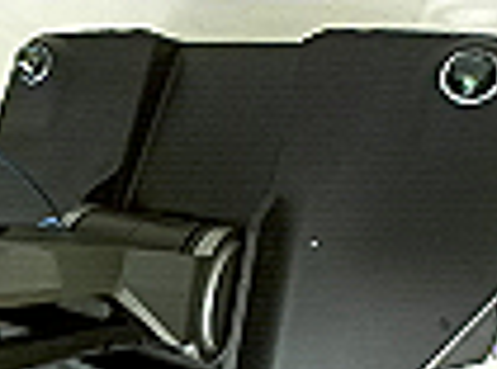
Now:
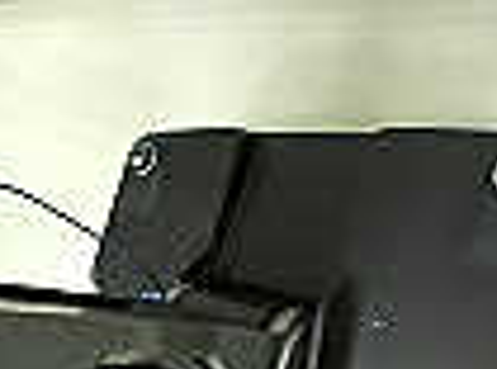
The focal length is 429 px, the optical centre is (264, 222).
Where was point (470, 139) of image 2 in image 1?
[417, 39]
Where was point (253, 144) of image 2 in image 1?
[171, 52]
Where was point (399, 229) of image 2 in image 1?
[340, 139]
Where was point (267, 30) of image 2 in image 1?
out of view
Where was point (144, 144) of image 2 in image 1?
[36, 46]
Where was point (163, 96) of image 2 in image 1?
[59, 12]
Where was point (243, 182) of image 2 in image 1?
[159, 95]
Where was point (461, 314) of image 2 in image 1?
[404, 228]
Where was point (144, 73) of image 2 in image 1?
out of view
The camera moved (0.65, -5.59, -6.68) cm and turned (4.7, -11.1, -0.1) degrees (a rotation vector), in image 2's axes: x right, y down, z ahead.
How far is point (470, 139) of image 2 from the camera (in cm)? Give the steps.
In image 1: (417, 39)
Lens distortion: small
Corrected for the turn = (417, 39) rotated by (-4.7, 11.1, 0.1) degrees = (512, 65)
Shift in y = 65 - 139 = -74 px
Pixels from centre = 65 - 222 = -157 px
Depth = (focal length · move down - pixels from centre · move ahead) / shift = (429 · (-5.59) - (-157) · (-6.68)) / (-74) = (-2398.11 - 1048.76) / (-74) = -3446.87 / (-74) = 46.6 cm
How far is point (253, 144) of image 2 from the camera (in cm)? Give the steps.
In image 1: (171, 52)
Lens distortion: small
Corrected for the turn = (171, 52) rotated by (-4.7, 11.1, 0.1) degrees = (257, 95)
Shift in y = 95 - 144 = -49 px
Pixels from centre = 95 - 222 = -127 px
Depth = (focal length · move down - pixels from centre · move ahead) / shift = (429 · (-5.59) - (-127) · (-6.68)) / (-49) = (-2398.11 - 848.36) / (-49) = -3246.47 / (-49) = 66.3 cm
